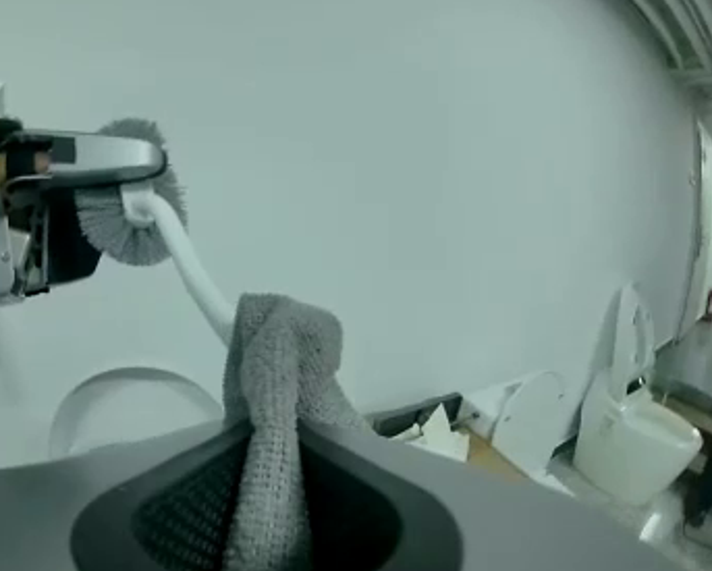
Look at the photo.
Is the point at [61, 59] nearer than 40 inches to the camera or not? Yes
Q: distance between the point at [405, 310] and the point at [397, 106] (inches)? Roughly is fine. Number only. 20
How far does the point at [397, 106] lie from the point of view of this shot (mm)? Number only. 733
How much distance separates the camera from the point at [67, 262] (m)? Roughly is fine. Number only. 0.18
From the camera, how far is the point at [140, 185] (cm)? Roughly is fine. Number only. 18
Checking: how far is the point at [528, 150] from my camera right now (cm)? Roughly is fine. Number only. 97
